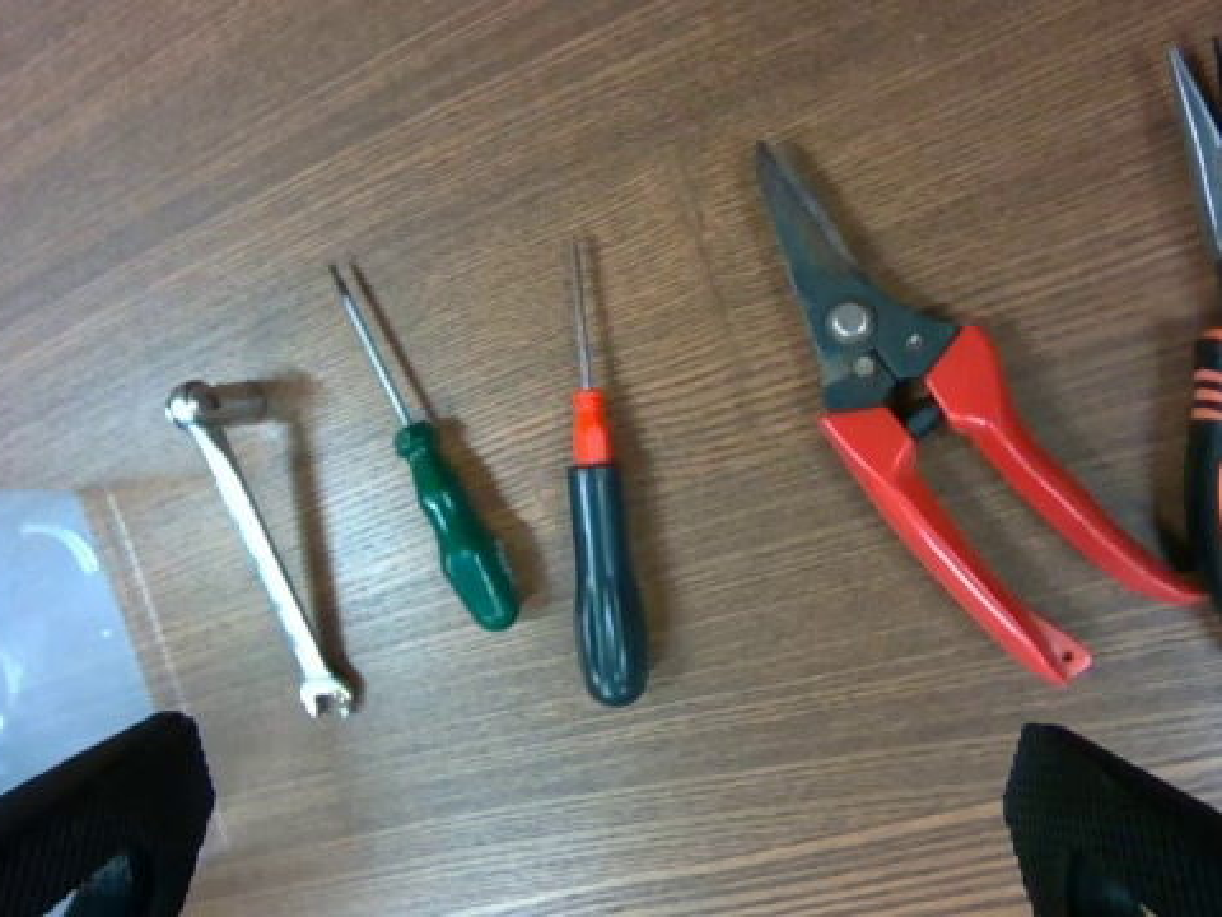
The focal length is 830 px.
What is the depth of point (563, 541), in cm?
27.5
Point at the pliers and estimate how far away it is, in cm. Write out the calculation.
Position in the image: (894, 352)
Edge pixels: (853, 475), (996, 357)
Apparent size = √((996 - 853)² + (475 - 357)²) = 185 px
Actual size ≈ 5.0 cm
Depth = focal length · actual size / apparent size = 830 · 5.0 / 185 = 22.4 cm
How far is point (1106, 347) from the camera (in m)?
0.230
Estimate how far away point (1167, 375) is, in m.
0.227
